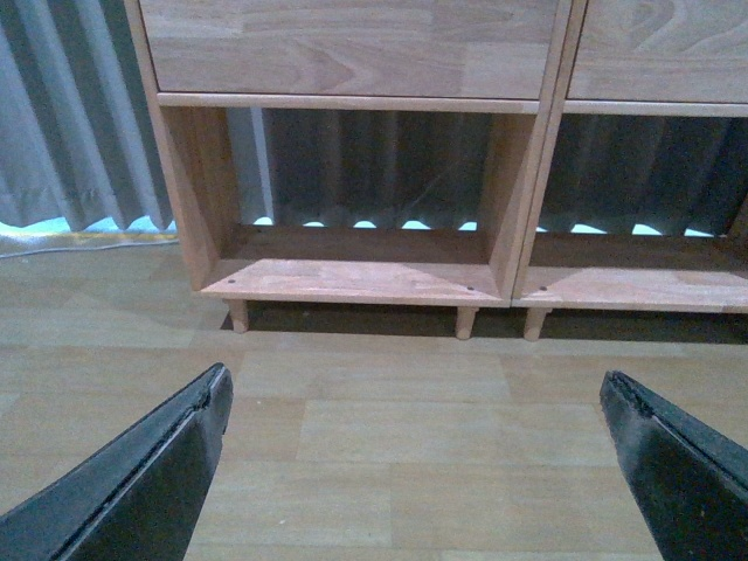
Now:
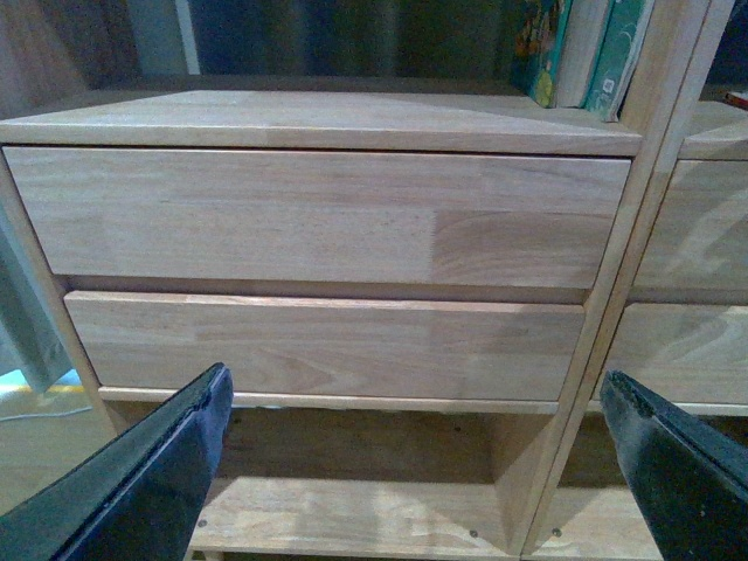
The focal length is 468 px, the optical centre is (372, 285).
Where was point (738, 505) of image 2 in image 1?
on the gripper
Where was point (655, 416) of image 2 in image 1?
on the gripper
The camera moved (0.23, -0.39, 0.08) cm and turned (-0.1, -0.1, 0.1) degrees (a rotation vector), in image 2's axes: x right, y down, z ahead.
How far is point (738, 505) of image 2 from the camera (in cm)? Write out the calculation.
Same point in image 1: it moves with the camera, so can't triangulate
Estimated depth ~ 6.8 cm
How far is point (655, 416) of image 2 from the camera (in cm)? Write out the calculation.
Same point in image 1: it moves with the camera, so can't triangulate
Estimated depth ~ 8.3 cm
